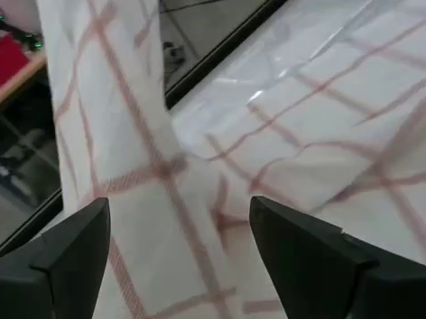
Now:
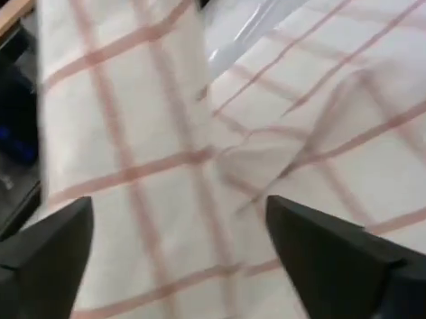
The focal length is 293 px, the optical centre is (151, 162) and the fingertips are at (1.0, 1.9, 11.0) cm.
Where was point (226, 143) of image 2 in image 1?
[278, 154]
